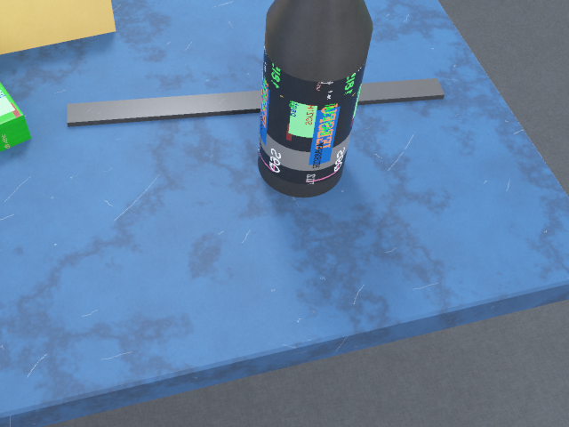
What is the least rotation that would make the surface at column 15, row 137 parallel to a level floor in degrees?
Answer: 90
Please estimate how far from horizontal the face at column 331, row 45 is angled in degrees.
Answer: 63
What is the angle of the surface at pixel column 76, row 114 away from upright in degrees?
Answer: 90
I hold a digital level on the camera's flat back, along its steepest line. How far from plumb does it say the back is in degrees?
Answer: 53
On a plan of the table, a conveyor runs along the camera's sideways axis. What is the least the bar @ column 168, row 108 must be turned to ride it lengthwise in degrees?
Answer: 10
